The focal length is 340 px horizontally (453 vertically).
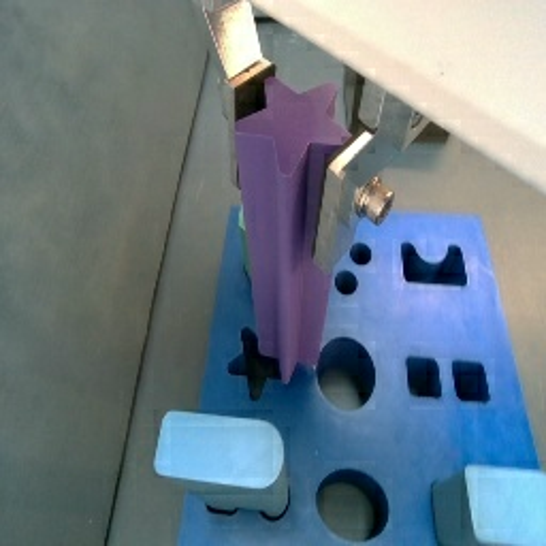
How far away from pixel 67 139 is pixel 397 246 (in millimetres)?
315

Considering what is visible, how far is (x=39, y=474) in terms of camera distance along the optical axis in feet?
0.78

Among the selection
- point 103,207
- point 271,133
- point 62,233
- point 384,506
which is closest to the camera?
point 271,133

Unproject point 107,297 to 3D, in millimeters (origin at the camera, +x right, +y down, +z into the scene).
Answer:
(-146, 15, 306)

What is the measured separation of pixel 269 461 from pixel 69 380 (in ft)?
0.68

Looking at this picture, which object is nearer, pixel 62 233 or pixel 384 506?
pixel 384 506

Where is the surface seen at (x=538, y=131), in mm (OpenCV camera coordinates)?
(50, -20, 60)

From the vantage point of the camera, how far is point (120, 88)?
375 mm

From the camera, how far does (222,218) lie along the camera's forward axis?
384 mm

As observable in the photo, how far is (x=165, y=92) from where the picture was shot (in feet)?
1.39

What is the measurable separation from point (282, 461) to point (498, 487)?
11.8 centimetres

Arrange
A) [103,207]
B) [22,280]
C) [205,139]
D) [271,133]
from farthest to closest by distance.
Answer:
[205,139]
[103,207]
[22,280]
[271,133]

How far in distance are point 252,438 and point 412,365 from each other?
0.549 feet

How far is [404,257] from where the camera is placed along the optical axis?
301mm

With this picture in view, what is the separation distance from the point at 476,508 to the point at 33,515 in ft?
0.90

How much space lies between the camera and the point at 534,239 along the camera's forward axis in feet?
1.11

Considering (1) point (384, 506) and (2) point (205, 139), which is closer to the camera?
(1) point (384, 506)

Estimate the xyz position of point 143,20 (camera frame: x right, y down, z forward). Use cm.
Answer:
(-15.8, -24.6, 42.6)

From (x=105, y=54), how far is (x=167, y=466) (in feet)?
1.21

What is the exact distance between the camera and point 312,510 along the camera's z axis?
0.21m

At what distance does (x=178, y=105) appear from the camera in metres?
0.43

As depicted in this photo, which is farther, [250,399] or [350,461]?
[250,399]

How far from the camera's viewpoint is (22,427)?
0.774 feet
